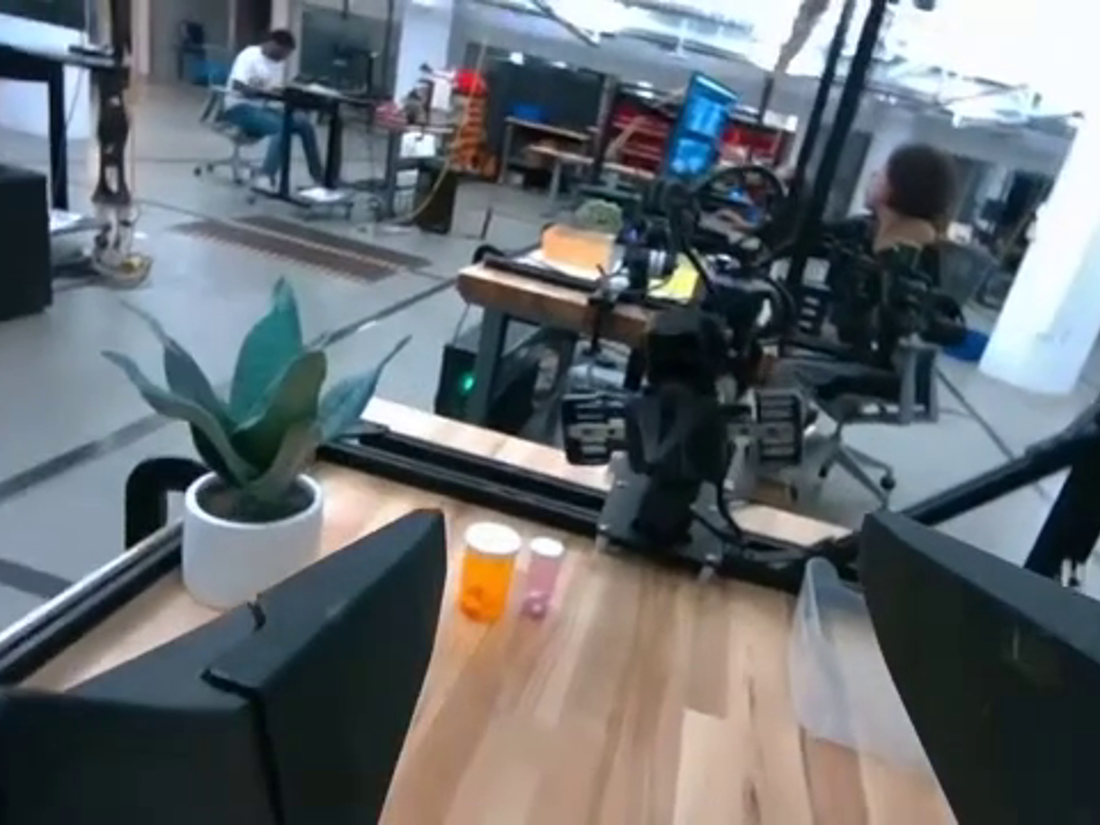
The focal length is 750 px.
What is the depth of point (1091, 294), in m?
4.667
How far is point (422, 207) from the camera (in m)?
5.167
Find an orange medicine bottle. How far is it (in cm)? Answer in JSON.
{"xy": [491, 539], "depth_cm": 61.4}
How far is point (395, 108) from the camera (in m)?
4.969
